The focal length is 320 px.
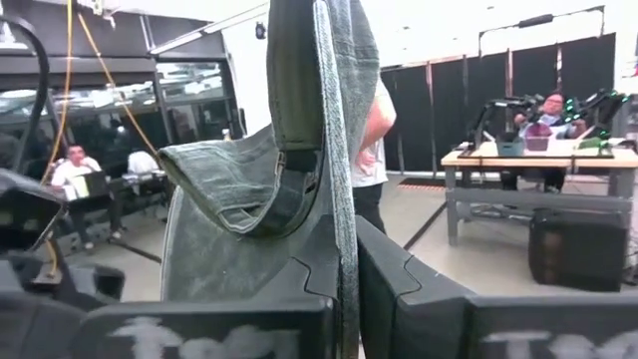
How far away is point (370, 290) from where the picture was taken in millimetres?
80

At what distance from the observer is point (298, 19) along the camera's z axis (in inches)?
4.69

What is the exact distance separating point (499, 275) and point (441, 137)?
9.119ft

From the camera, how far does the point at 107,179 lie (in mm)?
4360

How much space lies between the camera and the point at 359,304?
0.08 metres

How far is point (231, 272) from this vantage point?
7.06 inches

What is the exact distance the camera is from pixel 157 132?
15.720 ft

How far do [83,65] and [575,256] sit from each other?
5.64 metres

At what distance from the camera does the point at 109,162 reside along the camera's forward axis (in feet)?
14.55

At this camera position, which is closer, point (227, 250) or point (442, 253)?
point (227, 250)

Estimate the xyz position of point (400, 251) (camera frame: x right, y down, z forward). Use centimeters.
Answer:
(2.0, 1.8, 7.9)

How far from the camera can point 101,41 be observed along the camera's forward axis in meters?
4.37

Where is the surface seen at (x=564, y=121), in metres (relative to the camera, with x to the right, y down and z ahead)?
(2.044, -0.474, 2.649)

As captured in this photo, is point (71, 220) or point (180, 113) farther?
point (180, 113)

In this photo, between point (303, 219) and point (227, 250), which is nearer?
point (303, 219)

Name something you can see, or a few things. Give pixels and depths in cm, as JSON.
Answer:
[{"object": "hat", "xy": [298, 150], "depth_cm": 13.8}]

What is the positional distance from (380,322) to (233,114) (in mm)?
5529

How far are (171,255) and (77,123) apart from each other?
5.12 meters
